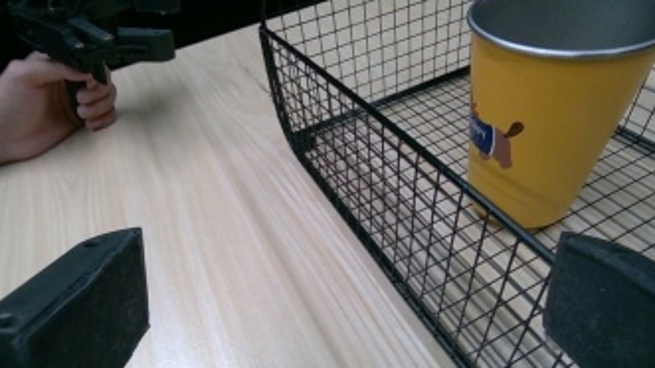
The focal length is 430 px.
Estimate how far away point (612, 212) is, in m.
0.255
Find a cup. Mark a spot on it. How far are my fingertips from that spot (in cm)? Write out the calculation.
Where the fingertips would meet: pixel (336, 236), depth ~ 11.2 cm
Cup: pixel (559, 103), depth ~ 18.4 cm
Forward = object depth - fingertip depth = 18.4 - 11.2 = 7.2 cm
Right of the fingertips ~ 10.2 cm
Down from the fingertips ~ -5.3 cm
Straight-line distance = sqrt(forward**2 + right**2 + down**2) = sqrt(7.2**2 + 10.2**2 + (-5.3)**2) = 13.6 cm
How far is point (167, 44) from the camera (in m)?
0.336
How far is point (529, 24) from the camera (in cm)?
23.4
